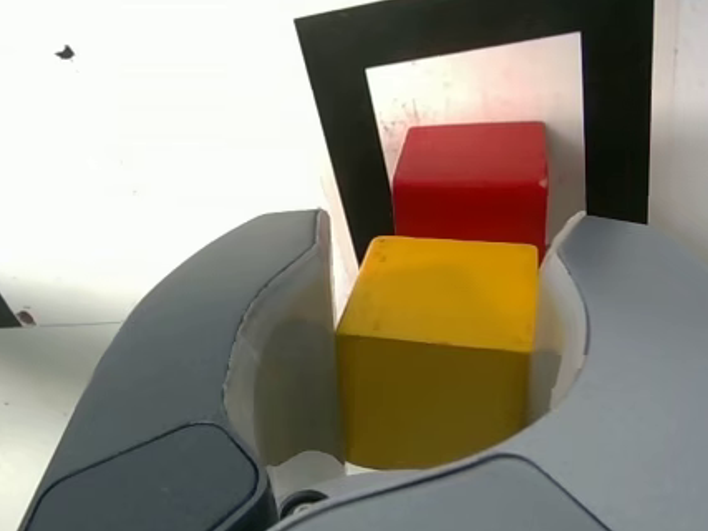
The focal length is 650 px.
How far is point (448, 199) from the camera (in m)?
0.172
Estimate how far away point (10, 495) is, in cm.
40.6
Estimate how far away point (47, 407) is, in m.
0.339
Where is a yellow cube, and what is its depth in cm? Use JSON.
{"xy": [402, 392], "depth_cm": 11.8}
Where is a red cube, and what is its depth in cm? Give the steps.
Location: (471, 180)
Endpoints: (394, 182), (548, 190)
Apparent size = √((548 - 394)² + (190 - 182)²) = 154 px
Real size ≈ 4.0 cm
Distance from the camera = focal length · real size / apparent size = 650 · 4.0 / 154 = 16.9 cm
